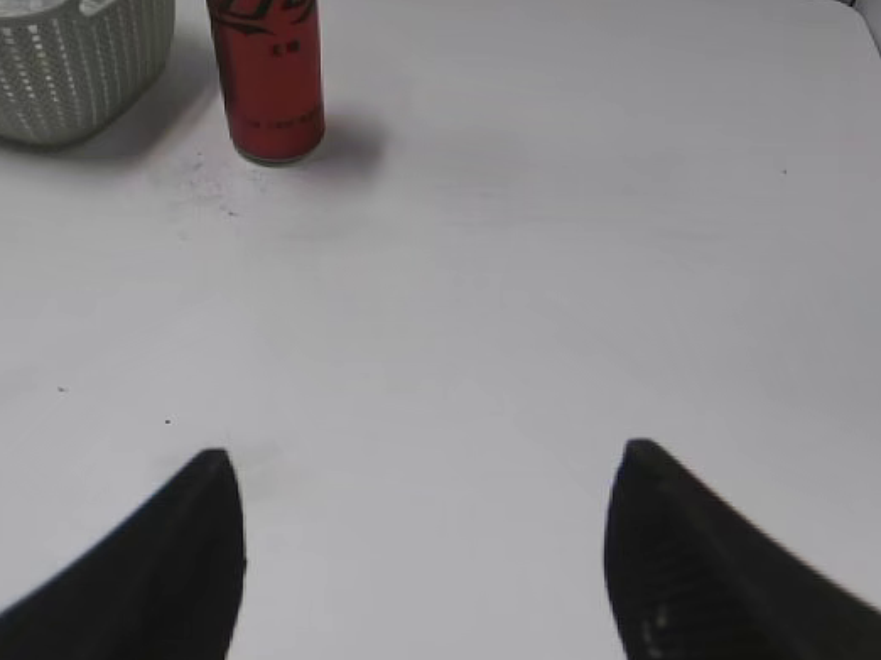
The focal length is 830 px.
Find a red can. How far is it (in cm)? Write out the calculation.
Location: (264, 12)
Edge pixels: (220, 66), (319, 59)
Apparent size = sqrt((319 - 220)**2 + (66 - 59)**2) = 99 px
True size ~ 5.0 cm
Distance = focal length * true size / apparent size = 830 * 5.0 / 99 = 41.9 cm
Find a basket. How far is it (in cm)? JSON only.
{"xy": [39, 80], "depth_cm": 40.9}
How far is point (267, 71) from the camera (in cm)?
41.4
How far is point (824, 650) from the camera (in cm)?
7.1
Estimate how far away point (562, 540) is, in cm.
33.0
